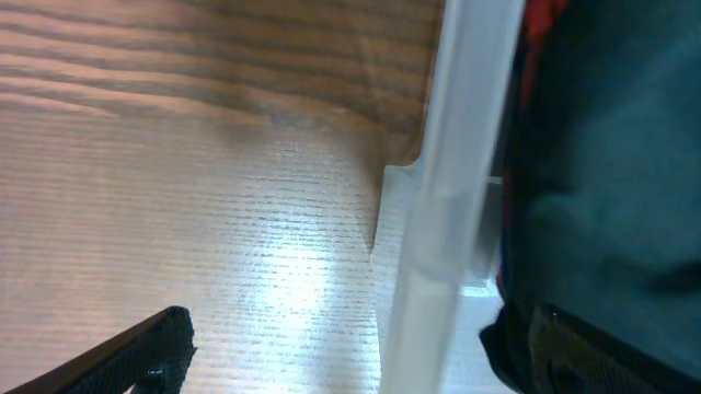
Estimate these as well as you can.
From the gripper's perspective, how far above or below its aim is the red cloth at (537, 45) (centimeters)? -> 6.5 up
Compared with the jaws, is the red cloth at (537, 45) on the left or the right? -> right
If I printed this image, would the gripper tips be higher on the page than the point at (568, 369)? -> yes
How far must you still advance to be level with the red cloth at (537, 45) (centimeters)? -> 7.1
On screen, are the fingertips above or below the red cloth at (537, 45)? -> below
